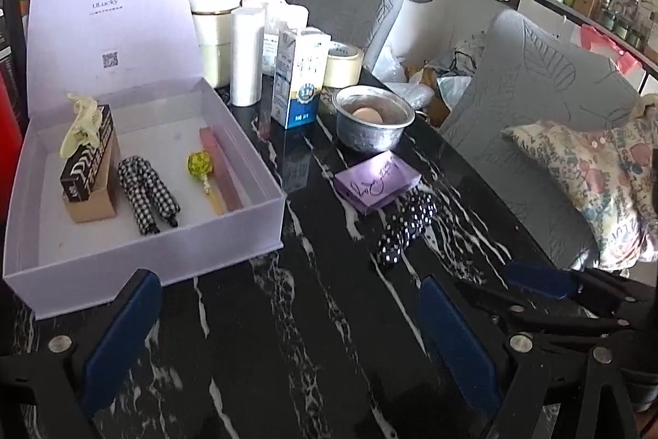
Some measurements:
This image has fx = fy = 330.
If someone blew on the white box located at (111, 29) from the side facing away from the middle of the photo, which way would it drift in the image, right or left?
Right
To set a cup down right next to the white box located at (111, 29), which side of the image should it go on, left or right?
Left
